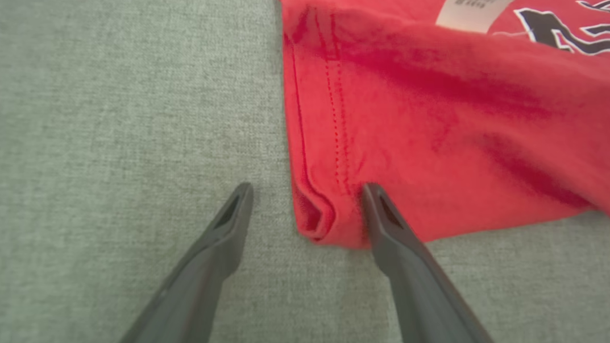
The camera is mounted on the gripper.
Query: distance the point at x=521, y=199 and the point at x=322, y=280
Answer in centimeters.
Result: 9.1 cm
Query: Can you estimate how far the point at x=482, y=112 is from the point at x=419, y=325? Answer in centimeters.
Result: 9.8 cm
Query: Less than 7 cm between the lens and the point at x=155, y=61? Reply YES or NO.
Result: NO
